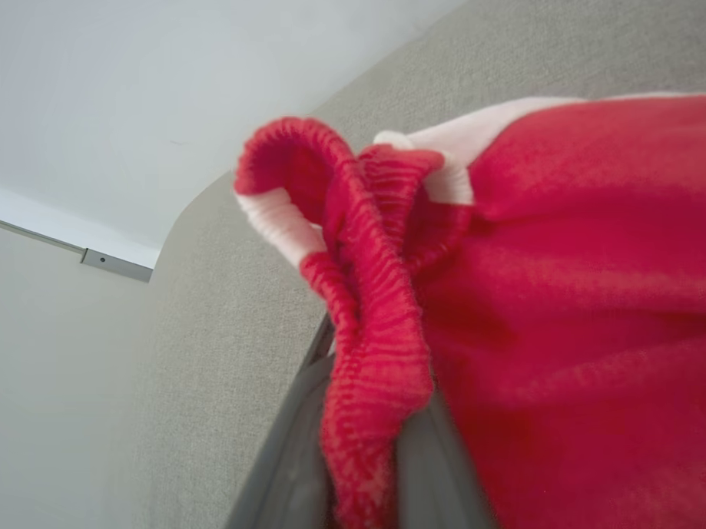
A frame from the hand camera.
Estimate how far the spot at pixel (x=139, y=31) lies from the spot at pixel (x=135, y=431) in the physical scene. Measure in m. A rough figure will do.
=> ~0.51 meters.
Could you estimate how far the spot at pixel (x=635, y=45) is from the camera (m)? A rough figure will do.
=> ~0.16 meters.
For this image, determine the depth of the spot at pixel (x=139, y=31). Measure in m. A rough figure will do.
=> ~0.53 meters.
